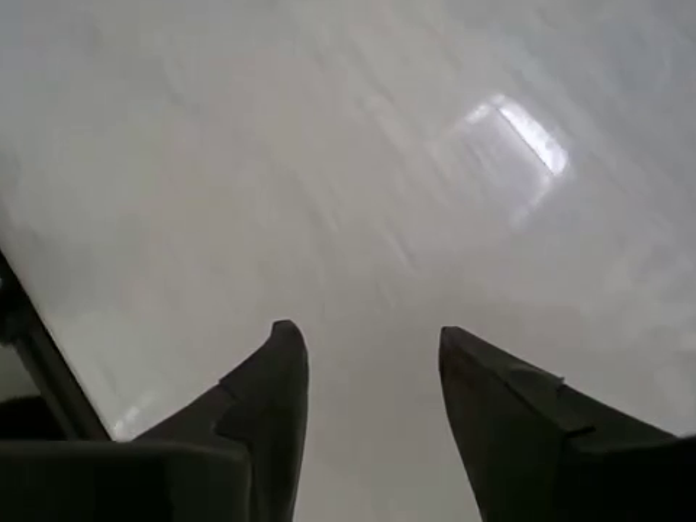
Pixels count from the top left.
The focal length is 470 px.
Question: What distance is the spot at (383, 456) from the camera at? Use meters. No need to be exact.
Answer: 0.20 meters.

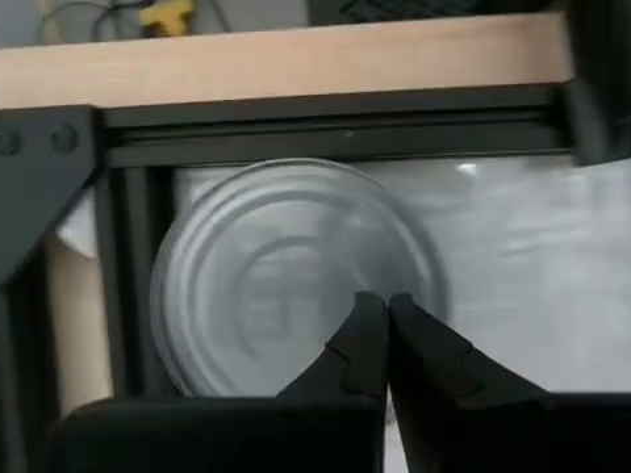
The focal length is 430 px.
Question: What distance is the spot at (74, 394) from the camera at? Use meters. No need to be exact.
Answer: 0.16 meters.

